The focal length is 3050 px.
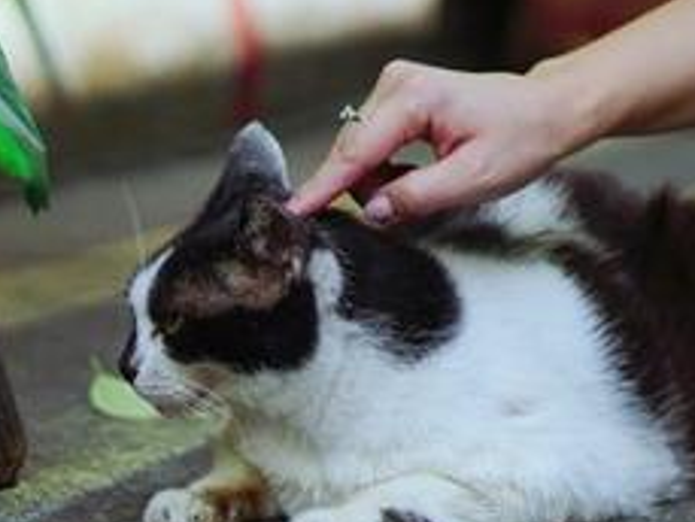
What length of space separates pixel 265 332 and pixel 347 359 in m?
0.10

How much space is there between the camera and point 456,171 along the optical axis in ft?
9.55

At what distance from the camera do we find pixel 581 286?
124 inches

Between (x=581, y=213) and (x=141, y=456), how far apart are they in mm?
568

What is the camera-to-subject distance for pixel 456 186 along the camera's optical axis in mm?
2914

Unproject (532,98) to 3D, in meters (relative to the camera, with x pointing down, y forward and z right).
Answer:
(-0.16, 2.95, 0.18)

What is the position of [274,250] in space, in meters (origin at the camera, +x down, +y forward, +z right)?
(-0.01, 2.89, -0.07)

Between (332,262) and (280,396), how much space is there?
139mm

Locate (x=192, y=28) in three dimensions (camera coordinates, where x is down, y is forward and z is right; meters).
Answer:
(-0.44, 5.73, -0.29)

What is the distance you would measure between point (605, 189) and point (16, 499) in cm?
74

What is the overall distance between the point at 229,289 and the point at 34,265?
1788mm

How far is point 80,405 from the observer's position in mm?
3698

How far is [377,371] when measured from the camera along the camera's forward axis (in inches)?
117

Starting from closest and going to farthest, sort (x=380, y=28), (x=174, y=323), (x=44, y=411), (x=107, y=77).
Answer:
(x=174, y=323) < (x=44, y=411) < (x=107, y=77) < (x=380, y=28)

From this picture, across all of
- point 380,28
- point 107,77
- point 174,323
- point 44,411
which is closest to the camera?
point 174,323

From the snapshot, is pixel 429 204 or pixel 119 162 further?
pixel 119 162

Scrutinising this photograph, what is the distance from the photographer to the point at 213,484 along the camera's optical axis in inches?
120

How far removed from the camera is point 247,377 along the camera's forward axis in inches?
116

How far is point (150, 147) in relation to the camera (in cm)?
562

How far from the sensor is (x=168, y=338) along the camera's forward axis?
2.92 m

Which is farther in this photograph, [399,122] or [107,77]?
[107,77]

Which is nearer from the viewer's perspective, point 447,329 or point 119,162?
point 447,329

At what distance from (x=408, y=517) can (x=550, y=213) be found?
0.50 meters
